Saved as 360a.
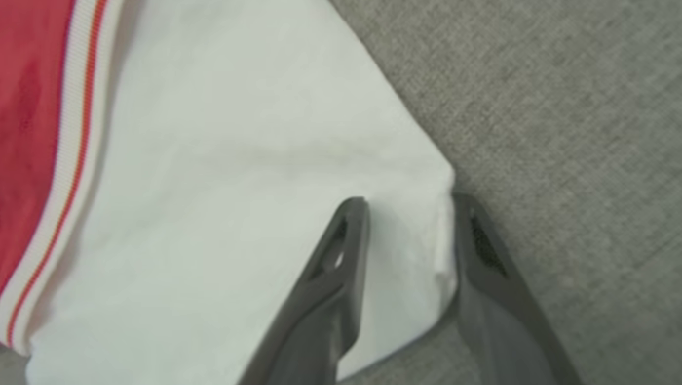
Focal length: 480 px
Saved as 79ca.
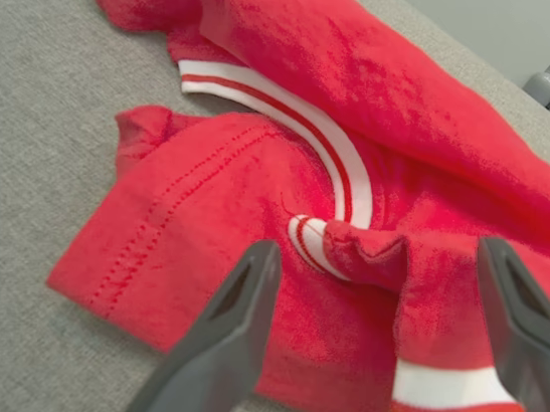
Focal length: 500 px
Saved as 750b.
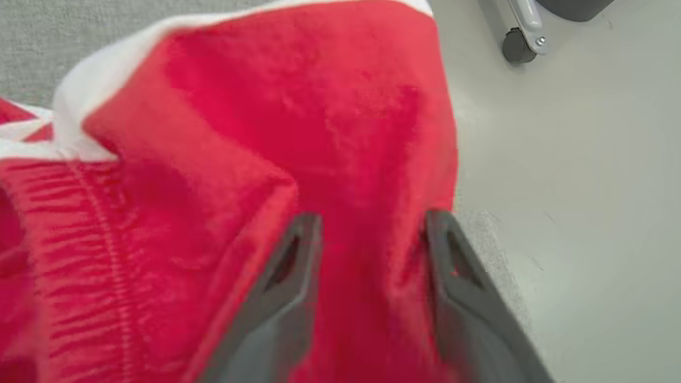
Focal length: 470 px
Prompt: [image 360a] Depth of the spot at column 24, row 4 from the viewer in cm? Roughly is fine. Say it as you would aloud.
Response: Fifteen centimetres

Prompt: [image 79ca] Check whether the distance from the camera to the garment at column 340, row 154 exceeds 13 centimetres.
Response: Yep

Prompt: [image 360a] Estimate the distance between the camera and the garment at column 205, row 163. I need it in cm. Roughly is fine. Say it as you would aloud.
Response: Twelve centimetres

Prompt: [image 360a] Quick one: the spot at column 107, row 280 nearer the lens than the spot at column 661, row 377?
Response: Nope

